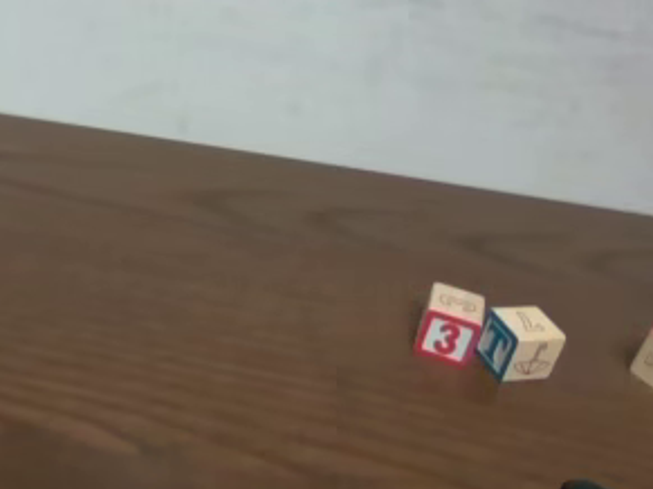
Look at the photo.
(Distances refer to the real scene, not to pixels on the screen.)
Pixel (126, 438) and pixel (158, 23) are 13.8 inches apart.
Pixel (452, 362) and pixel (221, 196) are 8.3 inches apart.
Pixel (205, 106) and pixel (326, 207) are 5.2 inches apart.
